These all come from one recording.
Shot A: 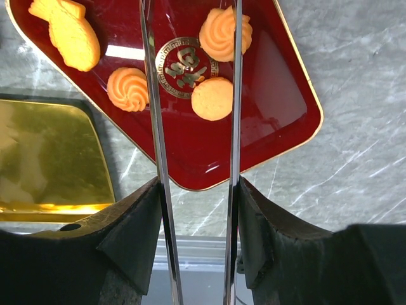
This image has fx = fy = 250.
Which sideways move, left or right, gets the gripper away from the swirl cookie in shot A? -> Right
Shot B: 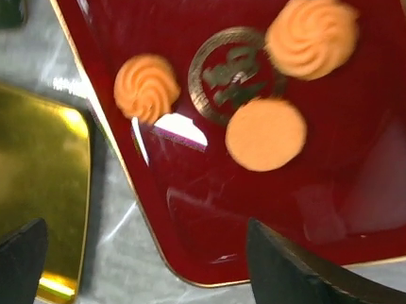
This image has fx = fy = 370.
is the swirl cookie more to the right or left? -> Right
